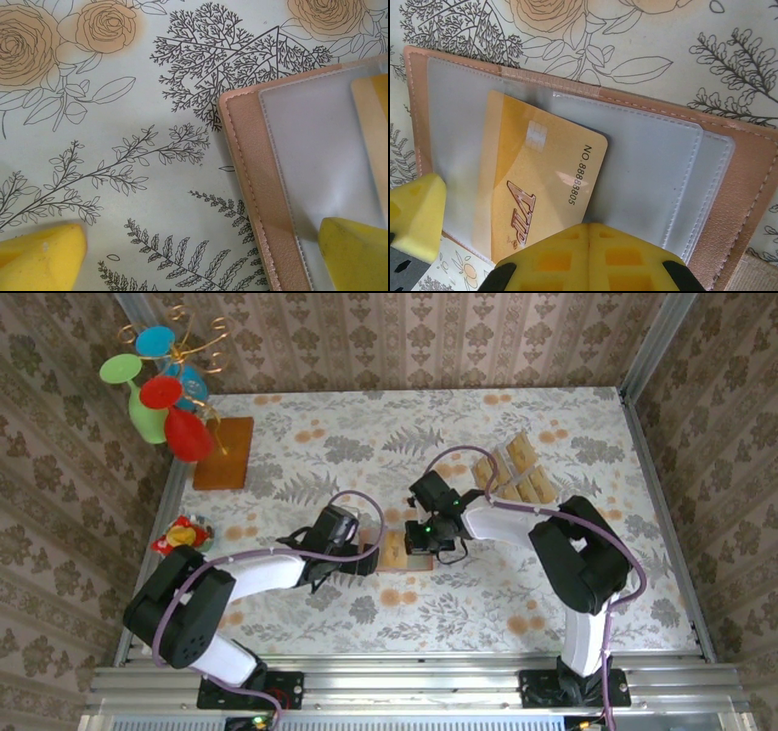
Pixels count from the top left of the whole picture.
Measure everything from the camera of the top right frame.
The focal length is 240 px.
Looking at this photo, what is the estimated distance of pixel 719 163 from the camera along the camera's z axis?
0.076 meters

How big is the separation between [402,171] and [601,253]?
15.5cm

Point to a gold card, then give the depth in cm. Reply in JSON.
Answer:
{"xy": [542, 181], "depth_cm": 10.2}

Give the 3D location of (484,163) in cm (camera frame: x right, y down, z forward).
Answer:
(-5.0, 0.9, 11.5)

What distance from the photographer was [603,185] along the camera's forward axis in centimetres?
9.4

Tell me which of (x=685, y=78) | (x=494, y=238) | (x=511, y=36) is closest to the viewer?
(x=685, y=78)

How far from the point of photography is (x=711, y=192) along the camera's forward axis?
7.8 centimetres

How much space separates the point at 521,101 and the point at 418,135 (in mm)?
81

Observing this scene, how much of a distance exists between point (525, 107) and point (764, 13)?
0.083 meters

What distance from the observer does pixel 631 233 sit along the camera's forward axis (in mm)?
94

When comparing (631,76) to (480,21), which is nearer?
(631,76)

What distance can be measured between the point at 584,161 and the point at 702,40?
0.057 m

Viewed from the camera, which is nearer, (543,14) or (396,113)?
(543,14)

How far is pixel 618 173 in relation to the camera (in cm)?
9.0

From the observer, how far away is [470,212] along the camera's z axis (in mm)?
129

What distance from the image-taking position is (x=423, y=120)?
0.130m

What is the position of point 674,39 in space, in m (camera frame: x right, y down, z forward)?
(0.028, -0.033, 0.074)

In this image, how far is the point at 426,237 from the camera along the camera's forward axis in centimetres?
10.5
